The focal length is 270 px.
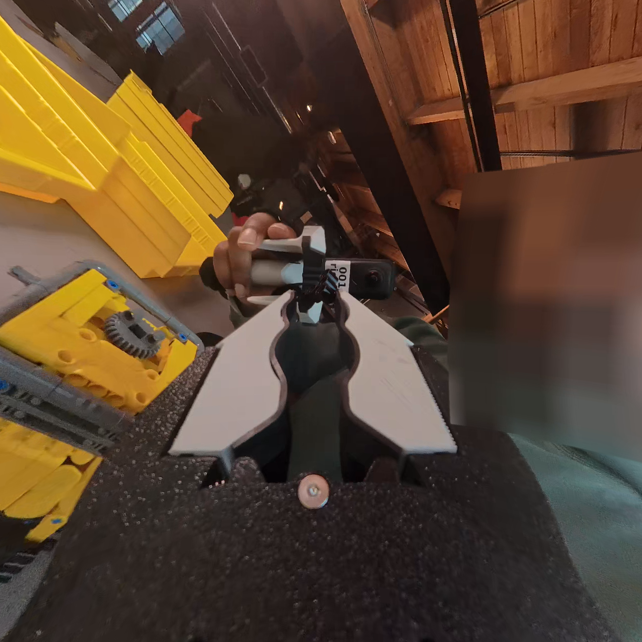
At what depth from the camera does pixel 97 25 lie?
255.8 cm

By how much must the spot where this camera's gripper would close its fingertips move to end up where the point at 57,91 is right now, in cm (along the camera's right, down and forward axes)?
(-30.7, -25.2, 16.0)

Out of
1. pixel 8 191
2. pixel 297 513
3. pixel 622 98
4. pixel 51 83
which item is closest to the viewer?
pixel 297 513

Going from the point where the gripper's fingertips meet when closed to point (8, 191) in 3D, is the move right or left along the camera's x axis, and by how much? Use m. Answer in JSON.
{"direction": "left", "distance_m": 0.321}

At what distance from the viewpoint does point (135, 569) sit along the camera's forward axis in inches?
1.67

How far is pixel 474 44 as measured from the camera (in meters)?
2.19

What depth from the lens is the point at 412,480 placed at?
0.206 ft

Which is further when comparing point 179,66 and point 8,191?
point 179,66

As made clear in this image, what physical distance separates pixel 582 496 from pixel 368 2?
4292 millimetres

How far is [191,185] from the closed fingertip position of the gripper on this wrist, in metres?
0.67

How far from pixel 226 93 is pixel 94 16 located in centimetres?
207.1

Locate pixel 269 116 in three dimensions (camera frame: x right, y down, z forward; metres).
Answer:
(-0.924, -3.639, 4.786)

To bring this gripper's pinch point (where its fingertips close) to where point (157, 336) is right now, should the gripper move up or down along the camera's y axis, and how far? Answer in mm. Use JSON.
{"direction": "down", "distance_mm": 24}

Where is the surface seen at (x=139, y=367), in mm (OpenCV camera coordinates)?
(-91, 23, 134)

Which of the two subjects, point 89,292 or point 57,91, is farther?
point 57,91

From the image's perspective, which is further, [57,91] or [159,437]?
[57,91]

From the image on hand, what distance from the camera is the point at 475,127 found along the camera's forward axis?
2554mm

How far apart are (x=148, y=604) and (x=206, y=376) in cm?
5.1

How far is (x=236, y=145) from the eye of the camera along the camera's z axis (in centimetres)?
107.3

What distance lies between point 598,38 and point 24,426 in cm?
334.2

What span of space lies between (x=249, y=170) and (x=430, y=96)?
3.49 m

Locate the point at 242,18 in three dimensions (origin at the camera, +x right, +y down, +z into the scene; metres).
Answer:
(-1.077, -4.132, 3.684)

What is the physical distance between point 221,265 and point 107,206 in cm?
22.6

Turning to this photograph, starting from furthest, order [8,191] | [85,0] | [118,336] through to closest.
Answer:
1. [85,0]
2. [8,191]
3. [118,336]

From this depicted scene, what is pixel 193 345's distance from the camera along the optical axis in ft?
0.62

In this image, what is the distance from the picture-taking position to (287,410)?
0.255 feet

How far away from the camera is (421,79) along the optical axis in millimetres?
3257
